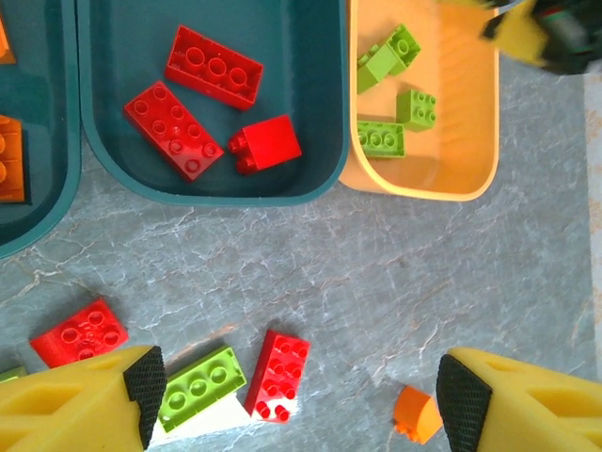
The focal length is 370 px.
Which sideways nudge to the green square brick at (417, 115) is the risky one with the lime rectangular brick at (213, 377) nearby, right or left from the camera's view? left
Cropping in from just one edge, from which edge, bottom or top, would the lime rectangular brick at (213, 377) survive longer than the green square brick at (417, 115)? top
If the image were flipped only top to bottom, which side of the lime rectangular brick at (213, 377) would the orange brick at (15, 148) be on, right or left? left
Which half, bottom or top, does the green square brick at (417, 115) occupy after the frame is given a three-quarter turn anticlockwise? bottom
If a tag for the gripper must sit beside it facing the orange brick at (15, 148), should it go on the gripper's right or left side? left
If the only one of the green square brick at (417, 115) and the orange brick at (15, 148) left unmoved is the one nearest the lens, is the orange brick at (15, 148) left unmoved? yes
